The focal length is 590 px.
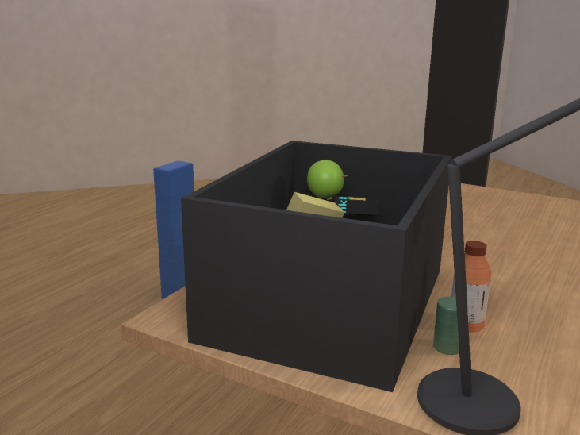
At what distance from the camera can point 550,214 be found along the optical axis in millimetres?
1420

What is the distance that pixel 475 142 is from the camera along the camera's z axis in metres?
2.472

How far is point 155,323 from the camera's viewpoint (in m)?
0.910

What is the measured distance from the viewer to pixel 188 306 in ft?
2.753

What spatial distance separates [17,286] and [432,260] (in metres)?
2.135

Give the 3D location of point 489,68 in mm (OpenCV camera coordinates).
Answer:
(792, -592, 2363)

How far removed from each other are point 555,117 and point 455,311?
30.1 cm

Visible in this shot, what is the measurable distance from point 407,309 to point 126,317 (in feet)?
5.731

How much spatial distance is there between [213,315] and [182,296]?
7.26 inches

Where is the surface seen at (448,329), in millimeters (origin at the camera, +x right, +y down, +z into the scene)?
(220, 156, 827)

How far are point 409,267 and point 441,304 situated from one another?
122mm

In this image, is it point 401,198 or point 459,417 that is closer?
point 459,417

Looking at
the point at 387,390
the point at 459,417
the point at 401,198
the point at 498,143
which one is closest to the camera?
the point at 498,143

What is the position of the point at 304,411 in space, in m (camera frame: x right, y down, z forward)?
(0.043, 0.586, 1.794)

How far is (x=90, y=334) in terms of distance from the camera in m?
2.191

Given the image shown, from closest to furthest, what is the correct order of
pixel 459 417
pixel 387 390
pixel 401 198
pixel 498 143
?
pixel 498 143
pixel 459 417
pixel 387 390
pixel 401 198

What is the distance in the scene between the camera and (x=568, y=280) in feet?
3.532

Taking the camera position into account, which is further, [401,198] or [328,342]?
[401,198]

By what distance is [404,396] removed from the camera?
0.749 meters

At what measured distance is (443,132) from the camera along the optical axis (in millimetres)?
2527

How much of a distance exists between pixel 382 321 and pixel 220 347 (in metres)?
0.245

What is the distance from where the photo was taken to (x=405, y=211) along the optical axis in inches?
42.67

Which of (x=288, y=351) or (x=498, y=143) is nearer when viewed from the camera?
(x=498, y=143)
